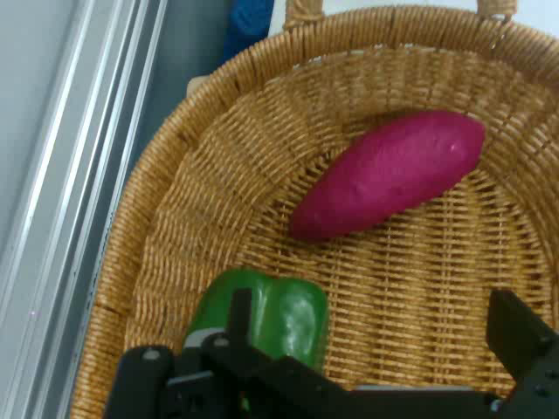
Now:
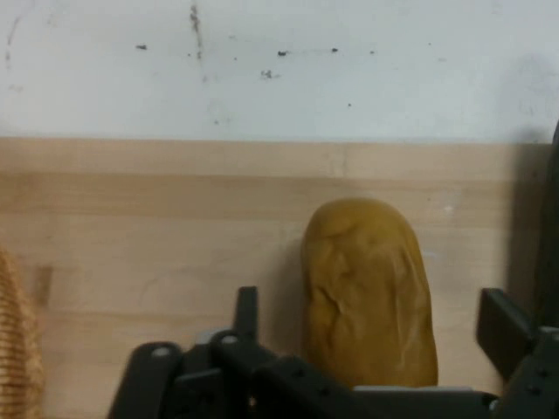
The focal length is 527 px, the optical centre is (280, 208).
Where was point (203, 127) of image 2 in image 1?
out of view
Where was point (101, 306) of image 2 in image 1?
out of view
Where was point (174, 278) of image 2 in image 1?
out of view
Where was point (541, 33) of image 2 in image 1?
out of view
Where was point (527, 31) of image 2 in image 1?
out of view
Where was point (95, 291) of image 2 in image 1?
out of view
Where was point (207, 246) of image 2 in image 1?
out of view
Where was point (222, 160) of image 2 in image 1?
out of view
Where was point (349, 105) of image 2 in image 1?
out of view
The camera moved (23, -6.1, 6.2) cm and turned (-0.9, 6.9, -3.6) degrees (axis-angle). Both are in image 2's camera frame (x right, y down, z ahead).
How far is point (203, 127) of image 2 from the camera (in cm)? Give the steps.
In image 1: out of view, so can't triangulate
Estimated depth ≈ 29.8 cm
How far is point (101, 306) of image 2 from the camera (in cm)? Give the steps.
In image 1: out of view, so can't triangulate
Estimated depth ≈ 26.1 cm
